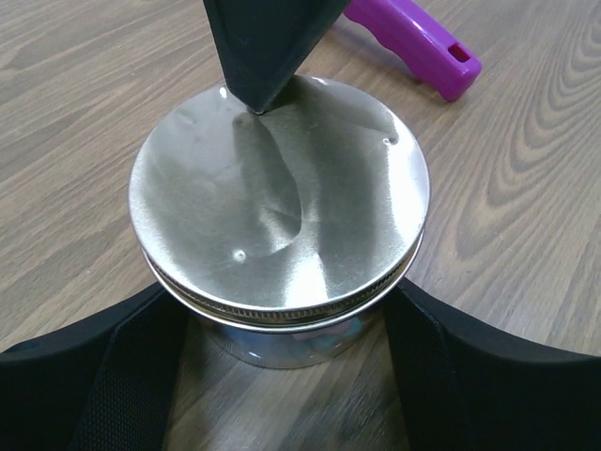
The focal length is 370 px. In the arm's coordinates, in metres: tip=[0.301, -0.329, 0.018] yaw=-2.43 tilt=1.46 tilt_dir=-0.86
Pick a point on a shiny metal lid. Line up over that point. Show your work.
Shiny metal lid: pixel (278, 220)
Going straight down, the gripper lands at: (287, 276)
Gap right in the picture ≈ 0.000 m
Gap up in the picture ≈ -0.013 m (measured in the arm's xy plane; from this camera angle, the point appears above the landing spot)
Picture right, in the arm's axes = (cos(yaw), sin(yaw)) = (cos(-2.43), sin(-2.43)) = (-0.757, -0.653)
Picture up, in the arm's axes = (-sin(yaw), cos(yaw)) = (0.653, -0.757)
Move = gap right × picture right + gap up × picture up = 0.000 × (-0.757, -0.653) + (-0.013) × (0.653, -0.757) = (-0.008, 0.010) m
Goal = tip + move = (0.301, -0.329) + (-0.008, 0.010) = (0.293, -0.319) m
Length of the move = √((-0.008)² + 0.010²) = 0.013 m
Lined up to begin with (within 0.02 m)? 0.013 < 0.02, so yes
